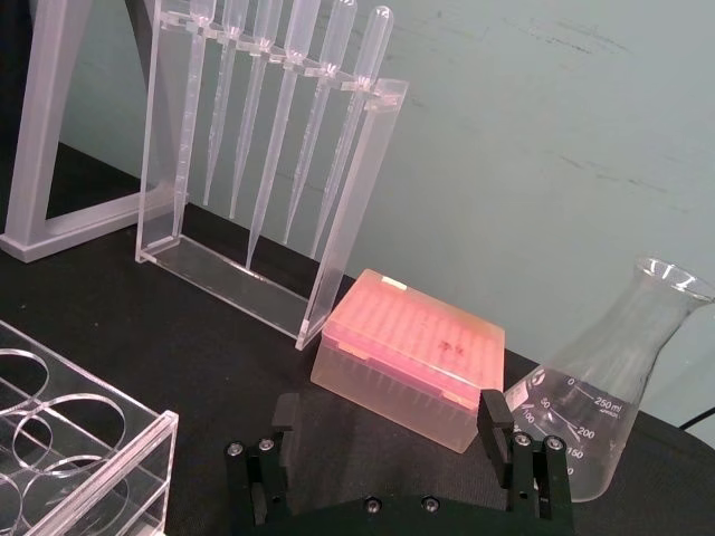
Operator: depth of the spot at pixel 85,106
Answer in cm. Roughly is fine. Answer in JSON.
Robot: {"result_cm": 82}
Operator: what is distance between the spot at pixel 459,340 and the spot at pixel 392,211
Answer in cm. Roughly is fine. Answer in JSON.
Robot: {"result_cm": 42}
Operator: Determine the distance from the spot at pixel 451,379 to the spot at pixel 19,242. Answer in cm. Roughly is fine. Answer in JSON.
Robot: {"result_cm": 31}
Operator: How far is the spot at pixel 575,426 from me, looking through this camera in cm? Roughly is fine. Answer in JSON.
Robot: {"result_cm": 25}
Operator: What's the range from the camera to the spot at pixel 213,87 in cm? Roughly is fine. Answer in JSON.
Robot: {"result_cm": 72}
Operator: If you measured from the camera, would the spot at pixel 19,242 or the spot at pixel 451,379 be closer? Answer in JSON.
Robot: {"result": "spot at pixel 451,379"}
